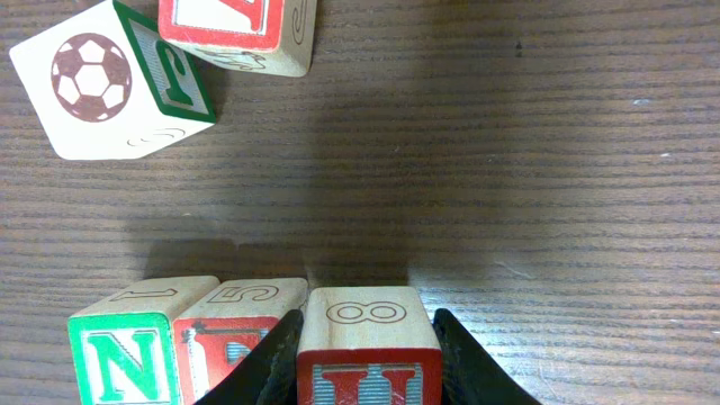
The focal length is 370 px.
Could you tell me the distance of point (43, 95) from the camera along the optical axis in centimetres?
9.0

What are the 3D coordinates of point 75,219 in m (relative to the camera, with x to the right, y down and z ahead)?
(-0.101, 0.006, 0.127)

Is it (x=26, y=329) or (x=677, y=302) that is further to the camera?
(x=26, y=329)

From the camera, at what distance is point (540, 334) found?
0.118m

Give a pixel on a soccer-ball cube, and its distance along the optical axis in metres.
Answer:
(108, 78), 0.088 metres

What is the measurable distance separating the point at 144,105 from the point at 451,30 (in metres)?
0.086

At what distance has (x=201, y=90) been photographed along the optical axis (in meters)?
0.114

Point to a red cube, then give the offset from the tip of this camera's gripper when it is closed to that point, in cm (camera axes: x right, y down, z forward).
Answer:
[236, 27], offset (-2.8, -7.4, -1.1)

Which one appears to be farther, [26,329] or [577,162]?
[26,329]

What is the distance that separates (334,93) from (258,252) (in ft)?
0.189

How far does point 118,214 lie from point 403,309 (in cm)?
10.3

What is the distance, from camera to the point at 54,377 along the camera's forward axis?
0.445ft

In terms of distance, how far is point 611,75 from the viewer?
0.348 ft

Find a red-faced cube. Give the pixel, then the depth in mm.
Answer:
(237,336), 94 mm

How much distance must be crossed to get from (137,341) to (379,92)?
9.7 cm

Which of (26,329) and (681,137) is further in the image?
(26,329)

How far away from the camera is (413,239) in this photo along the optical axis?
0.117 meters

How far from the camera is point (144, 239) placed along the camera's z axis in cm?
12.5

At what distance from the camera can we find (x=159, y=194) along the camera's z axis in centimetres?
12.3

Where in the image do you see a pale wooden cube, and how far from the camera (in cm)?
[367, 326], 8.1 cm

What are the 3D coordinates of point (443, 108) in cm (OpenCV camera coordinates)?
(2.5, -2.9, 11.1)
